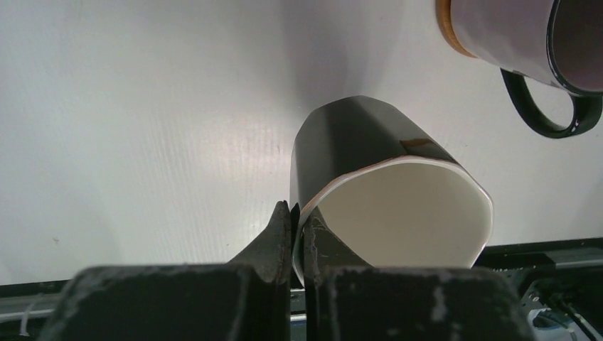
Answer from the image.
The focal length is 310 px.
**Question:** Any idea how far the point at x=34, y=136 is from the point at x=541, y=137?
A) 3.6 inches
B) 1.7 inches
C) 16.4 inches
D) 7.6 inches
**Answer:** C

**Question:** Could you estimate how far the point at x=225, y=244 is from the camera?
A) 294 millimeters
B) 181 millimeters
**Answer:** A

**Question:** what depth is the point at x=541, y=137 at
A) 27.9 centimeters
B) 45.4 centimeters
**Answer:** A

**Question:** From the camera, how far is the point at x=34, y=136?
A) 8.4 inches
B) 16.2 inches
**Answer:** A

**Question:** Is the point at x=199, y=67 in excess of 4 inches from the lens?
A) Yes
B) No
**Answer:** A

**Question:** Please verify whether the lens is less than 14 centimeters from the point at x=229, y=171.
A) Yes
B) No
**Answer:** B

